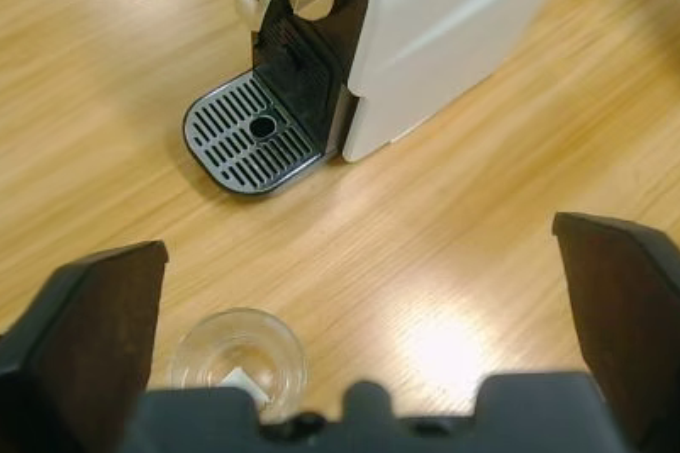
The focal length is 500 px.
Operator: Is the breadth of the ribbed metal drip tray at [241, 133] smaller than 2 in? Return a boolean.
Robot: False
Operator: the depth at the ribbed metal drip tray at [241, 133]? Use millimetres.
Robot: 355 mm
